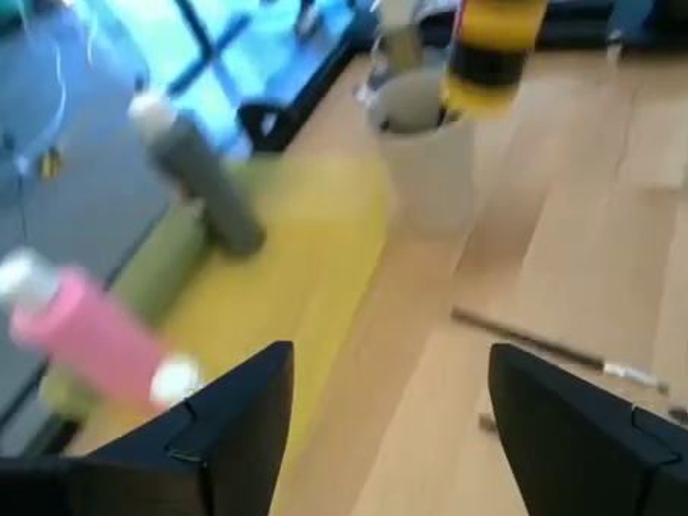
After a horizontal flip of this photo, the gripper would be on which side of the white cap at pixel [25, 280]: left or right?
left
Should someone behind the camera, looking the same way, grab the yellow bottle at pixel [497, 23] with their right or left hand to avoid reaching across their body?
right
After exchanging the two side halves of this picture, would the right half contain the yellow bottle at pixel [497, 23]?
no
Would the white cap at pixel [25, 280] take up less of the picture if it were relocated to the yellow bottle at pixel [497, 23]'s position?
no
Taking the top-left corner as the origin, which would have the maximum y pixel coordinate, the white cap at pixel [25, 280] or the yellow bottle at pixel [497, 23]?
the white cap
Which statement about distance from the camera is true: the yellow bottle at pixel [497, 23] is nearer or the white cap at pixel [25, 280] is nearer?
the yellow bottle is nearer
